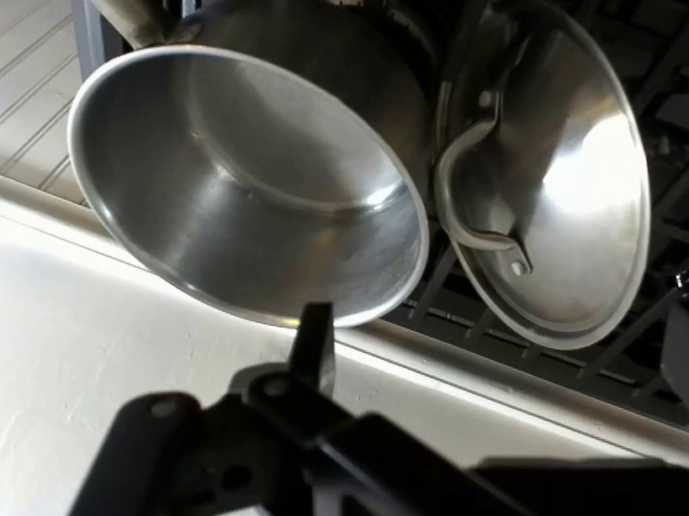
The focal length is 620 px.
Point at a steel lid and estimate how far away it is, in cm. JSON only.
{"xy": [559, 196], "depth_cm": 30.4}
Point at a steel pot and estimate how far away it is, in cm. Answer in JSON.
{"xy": [247, 162], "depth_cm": 42.2}
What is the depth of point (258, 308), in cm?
38.9
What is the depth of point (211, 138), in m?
0.411
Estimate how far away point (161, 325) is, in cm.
56.1
